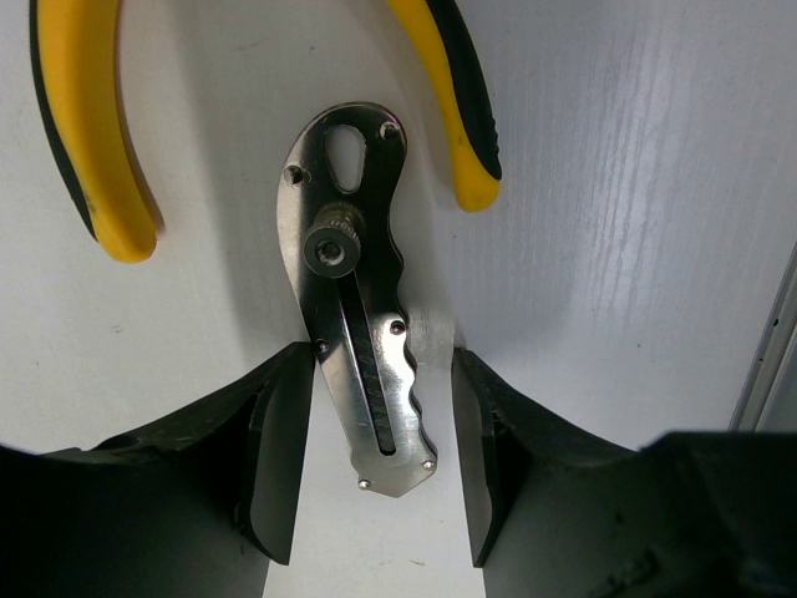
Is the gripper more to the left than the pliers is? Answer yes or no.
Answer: No
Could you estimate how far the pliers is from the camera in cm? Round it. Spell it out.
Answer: Nine centimetres
